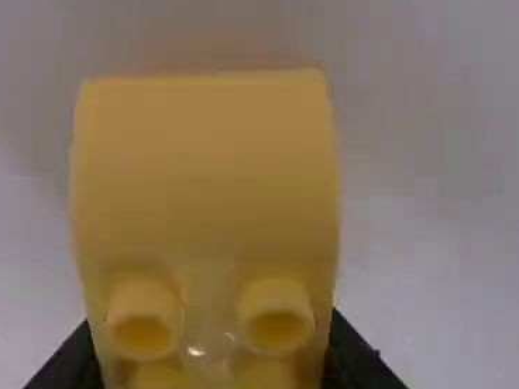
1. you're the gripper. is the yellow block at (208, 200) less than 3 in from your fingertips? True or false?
true
